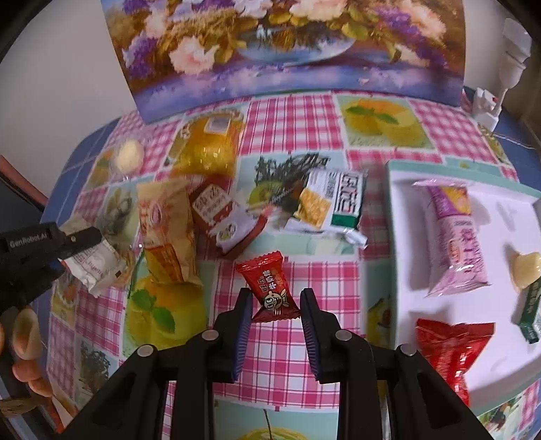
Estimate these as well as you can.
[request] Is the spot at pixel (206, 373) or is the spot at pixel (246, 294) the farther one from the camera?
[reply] the spot at pixel (246, 294)
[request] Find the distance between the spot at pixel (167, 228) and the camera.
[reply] 16.5cm
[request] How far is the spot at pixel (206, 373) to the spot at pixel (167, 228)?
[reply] 13.4cm
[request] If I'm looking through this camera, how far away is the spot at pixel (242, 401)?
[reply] 13.2cm
